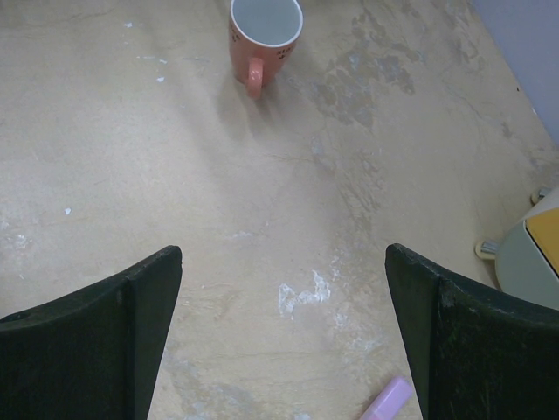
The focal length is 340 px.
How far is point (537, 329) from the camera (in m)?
0.060
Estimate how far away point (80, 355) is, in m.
0.077
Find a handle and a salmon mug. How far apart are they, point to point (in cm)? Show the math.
Handle: pixel (255, 65), depth ~ 31.7 cm
Salmon mug: pixel (265, 26), depth ~ 34.5 cm
Offset in the image plane ~ 5.2 cm
Depth offset = 34.5 - 31.7 = 2.8 cm
Total distance = sqrt(offset in the image plane**2 + depth offset**2) = sqrt(5.2**2 + 2.8**2) = 5.9 cm
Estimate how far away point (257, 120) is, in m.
0.384
